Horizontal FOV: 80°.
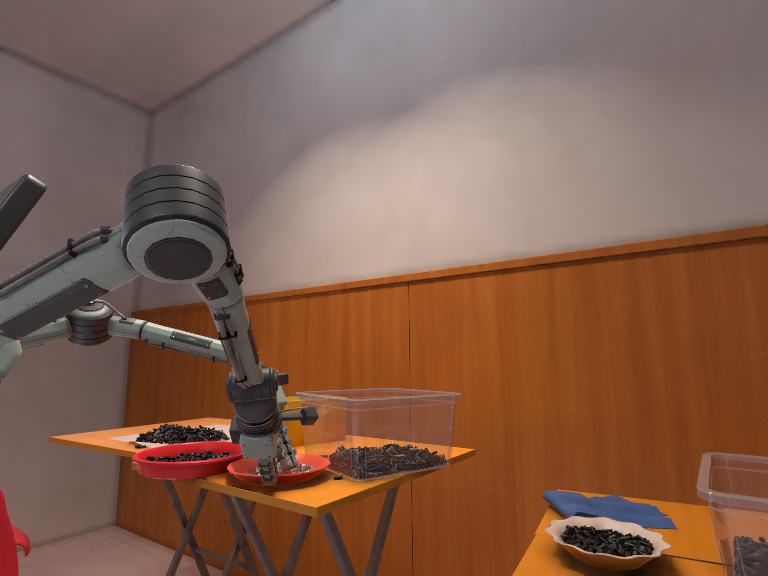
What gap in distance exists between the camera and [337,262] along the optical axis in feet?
6.352

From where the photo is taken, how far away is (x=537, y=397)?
4.487 ft

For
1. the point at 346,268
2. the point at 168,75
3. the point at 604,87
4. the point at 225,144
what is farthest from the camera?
the point at 168,75

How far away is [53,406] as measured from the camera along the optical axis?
2.490 meters

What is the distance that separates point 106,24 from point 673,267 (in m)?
2.713

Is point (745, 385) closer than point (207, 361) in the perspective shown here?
Yes

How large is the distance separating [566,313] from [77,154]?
2839mm

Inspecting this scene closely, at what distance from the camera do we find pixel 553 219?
1426 millimetres

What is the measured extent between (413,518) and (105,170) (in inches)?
105.31

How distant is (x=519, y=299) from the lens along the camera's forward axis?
143.7cm

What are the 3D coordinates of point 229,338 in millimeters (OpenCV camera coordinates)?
(-178, 58, 531)

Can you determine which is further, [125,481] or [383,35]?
[125,481]

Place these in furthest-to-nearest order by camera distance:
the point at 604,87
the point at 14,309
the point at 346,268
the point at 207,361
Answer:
1. the point at 207,361
2. the point at 346,268
3. the point at 604,87
4. the point at 14,309

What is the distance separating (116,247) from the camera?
0.398 m

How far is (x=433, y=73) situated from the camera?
1.766m

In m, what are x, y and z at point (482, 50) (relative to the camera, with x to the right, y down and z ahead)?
(0.354, -0.853, 1.652)

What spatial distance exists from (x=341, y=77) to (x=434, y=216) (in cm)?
86.7

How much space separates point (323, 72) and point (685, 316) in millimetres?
1785

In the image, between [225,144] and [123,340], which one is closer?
[225,144]

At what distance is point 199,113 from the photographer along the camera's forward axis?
2.741 meters

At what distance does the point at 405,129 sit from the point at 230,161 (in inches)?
44.89

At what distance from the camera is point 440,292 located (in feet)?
5.266

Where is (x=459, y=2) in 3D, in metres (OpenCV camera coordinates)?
(0.285, -1.078, 1.737)
